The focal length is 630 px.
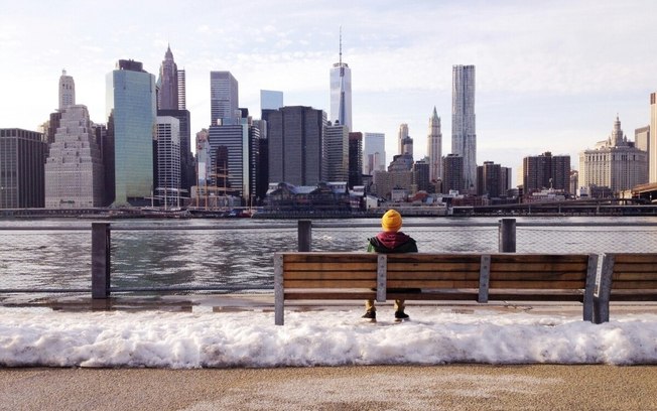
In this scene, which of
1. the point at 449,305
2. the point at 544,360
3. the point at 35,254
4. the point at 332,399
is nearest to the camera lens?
the point at 332,399

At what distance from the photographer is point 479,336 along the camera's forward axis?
567 cm

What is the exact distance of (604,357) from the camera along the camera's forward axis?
17.6 ft

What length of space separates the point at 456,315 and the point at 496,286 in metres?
0.85

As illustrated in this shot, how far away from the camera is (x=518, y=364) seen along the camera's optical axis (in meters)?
5.33

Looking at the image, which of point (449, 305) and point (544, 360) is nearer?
point (544, 360)

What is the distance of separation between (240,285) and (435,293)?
362 cm

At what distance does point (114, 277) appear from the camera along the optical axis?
24516 millimetres

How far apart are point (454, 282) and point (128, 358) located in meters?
3.17

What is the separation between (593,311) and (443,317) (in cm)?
152

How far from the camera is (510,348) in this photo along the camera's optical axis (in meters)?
5.53

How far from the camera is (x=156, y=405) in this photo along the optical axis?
4.39 m

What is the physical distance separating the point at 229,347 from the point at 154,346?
2.16 ft

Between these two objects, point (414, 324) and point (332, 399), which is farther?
point (414, 324)

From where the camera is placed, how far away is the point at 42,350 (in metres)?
5.44

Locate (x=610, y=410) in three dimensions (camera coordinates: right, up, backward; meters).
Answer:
(1.89, -1.38, -4.23)

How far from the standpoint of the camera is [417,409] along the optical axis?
4.25m

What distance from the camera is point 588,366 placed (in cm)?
525

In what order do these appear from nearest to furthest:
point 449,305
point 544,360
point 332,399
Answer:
point 332,399 → point 544,360 → point 449,305

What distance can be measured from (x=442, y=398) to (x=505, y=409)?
44cm

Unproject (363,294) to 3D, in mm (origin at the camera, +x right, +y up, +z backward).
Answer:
(353, -906, -6406)

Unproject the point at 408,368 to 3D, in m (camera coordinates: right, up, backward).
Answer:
(0.66, -1.35, -5.22)

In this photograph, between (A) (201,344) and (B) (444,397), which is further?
(A) (201,344)
